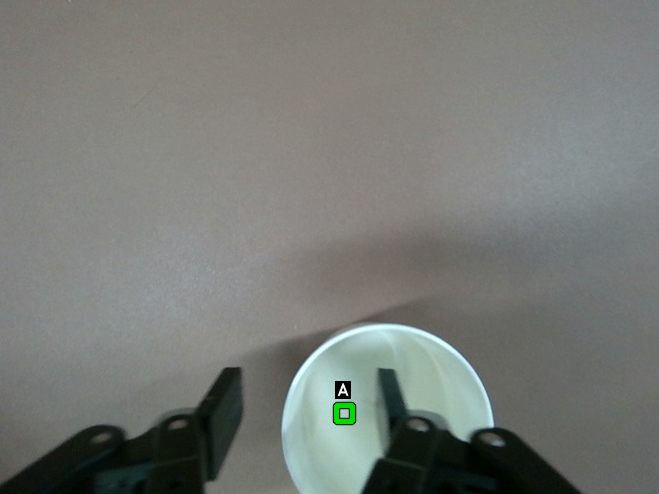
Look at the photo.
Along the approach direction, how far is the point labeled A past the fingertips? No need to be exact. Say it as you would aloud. Four centimetres
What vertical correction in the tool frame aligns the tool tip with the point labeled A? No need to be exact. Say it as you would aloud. Three centimetres down
